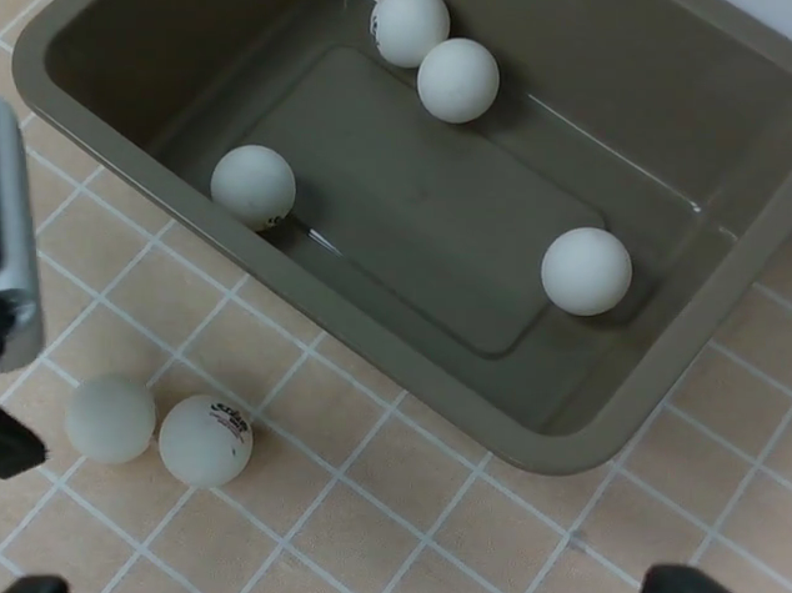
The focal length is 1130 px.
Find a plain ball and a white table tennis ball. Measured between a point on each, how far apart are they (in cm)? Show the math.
Plain ball: at (460, 74), depth ≈ 54.8 cm
White table tennis ball: at (204, 440), depth ≈ 47.2 cm
Offset in the image plane ≈ 20.7 cm
Depth offset = 54.8 − 47.2 = 7.6 cm
Straight-line distance = √(offset in the image plane² + depth offset²) = √(20.7² + 7.6²) = 22.1 cm
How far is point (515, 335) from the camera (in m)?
0.535
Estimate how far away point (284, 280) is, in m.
0.441
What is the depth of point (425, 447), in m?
0.511
